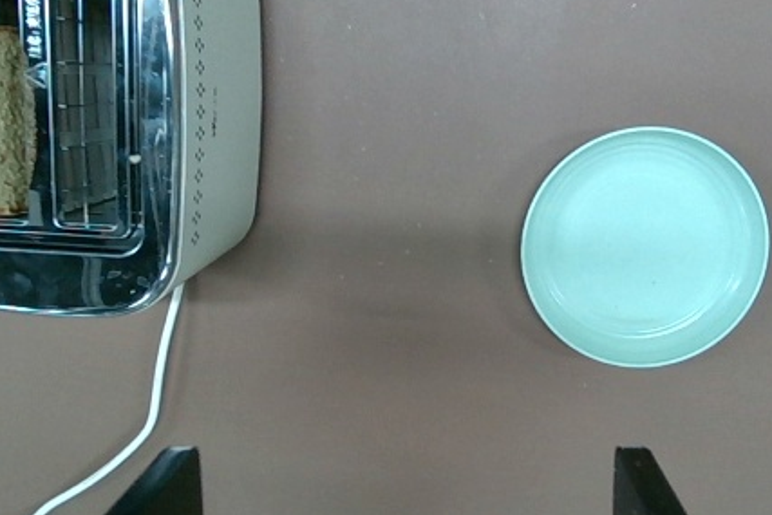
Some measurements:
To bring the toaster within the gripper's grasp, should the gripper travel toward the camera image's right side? no
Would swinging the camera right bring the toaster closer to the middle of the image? no
